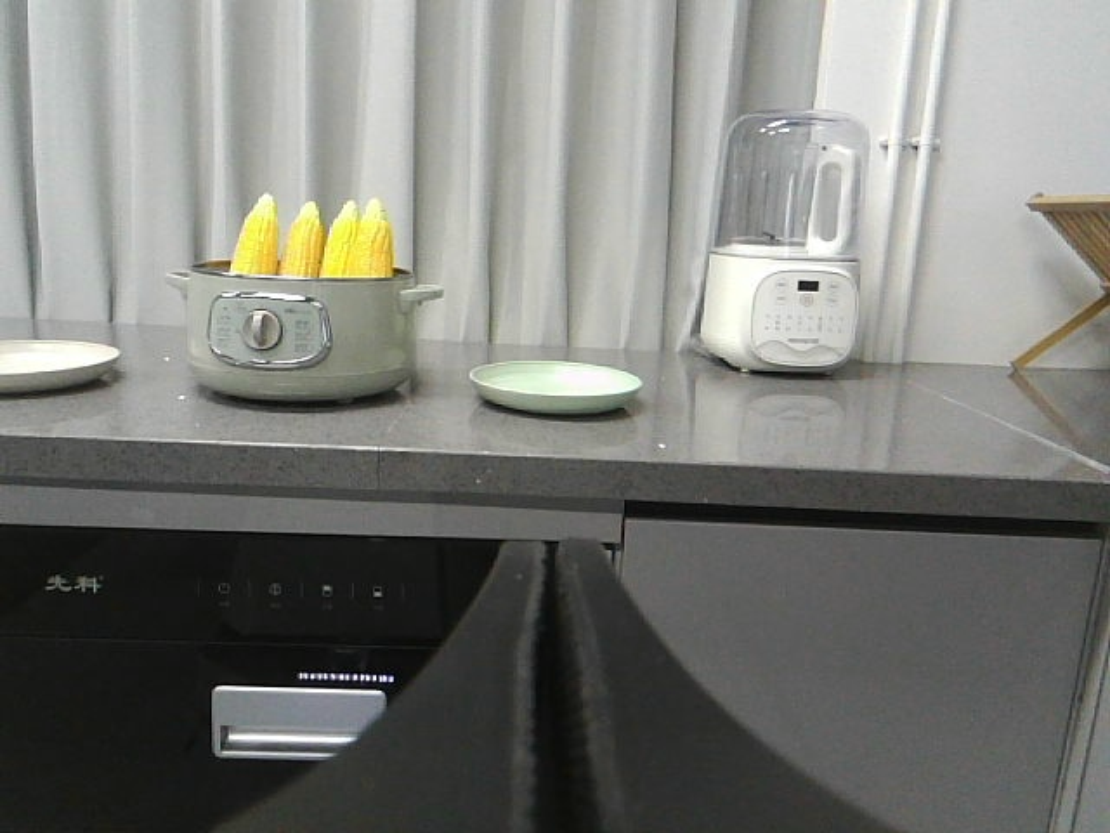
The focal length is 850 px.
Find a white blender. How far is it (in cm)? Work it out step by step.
Location: (781, 304)
Edge pixels: (776, 369), (791, 111)
Span in the image = sqrt((791 - 776)^2 + (369 - 111)^2) = 258 px
True span ≈ 35.9 cm
Depth = focal length * true span / span in the image = 850 * 35.9 / 258 = 118.3 cm
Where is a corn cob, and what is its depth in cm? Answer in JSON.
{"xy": [255, 250], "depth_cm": 97.8}
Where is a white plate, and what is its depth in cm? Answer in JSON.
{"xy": [25, 356], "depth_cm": 100.8}
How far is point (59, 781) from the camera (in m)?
0.834
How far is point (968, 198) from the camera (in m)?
1.362
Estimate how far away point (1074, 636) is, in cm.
82.9
